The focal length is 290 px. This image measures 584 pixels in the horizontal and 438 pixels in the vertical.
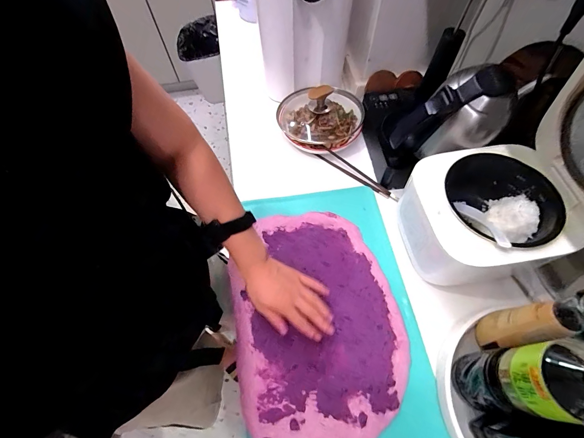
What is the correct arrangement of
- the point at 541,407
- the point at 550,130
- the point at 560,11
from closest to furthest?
the point at 541,407
the point at 550,130
the point at 560,11

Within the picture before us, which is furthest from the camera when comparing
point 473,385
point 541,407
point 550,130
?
point 550,130

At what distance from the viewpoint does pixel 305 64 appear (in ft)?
2.413

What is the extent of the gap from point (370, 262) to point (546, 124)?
36.7 cm

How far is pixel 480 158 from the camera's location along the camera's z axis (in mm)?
546

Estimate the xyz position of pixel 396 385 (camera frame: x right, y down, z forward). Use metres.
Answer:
(0.170, 0.271, 0.462)

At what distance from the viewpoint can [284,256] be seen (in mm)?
574

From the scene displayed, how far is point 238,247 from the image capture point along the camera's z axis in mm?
447

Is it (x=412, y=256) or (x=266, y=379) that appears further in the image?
(x=412, y=256)

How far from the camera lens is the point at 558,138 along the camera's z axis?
472mm

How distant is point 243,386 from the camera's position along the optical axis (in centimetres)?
47.0

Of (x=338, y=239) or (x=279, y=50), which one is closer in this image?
(x=338, y=239)

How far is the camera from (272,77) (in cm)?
78.3

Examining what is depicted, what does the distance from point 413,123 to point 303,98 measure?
12.13 inches

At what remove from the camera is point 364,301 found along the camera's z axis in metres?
0.529

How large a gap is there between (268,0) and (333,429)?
0.811 metres

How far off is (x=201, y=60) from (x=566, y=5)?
100.8 centimetres

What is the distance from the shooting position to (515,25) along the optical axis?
63.6 cm

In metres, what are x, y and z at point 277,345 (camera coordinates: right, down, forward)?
(-0.025, 0.220, 0.496)

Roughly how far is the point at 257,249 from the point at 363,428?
0.320 m

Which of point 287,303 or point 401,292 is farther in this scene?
point 401,292

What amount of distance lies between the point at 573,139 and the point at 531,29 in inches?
12.68

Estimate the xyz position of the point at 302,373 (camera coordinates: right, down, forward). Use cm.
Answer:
(1.8, 25.8, 47.6)
